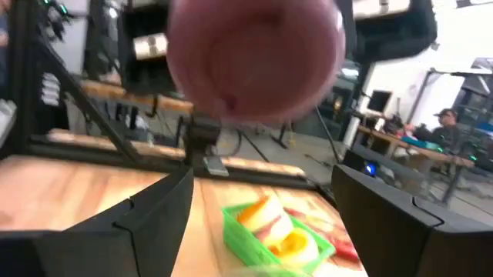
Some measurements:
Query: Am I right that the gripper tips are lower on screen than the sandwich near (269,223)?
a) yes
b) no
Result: b
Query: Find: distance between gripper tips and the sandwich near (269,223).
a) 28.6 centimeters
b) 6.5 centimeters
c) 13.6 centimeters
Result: a
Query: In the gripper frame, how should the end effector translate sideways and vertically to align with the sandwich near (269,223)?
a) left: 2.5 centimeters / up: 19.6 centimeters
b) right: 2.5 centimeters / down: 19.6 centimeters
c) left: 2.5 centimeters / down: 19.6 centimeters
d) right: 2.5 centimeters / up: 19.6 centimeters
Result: b
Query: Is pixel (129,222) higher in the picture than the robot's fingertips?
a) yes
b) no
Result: b
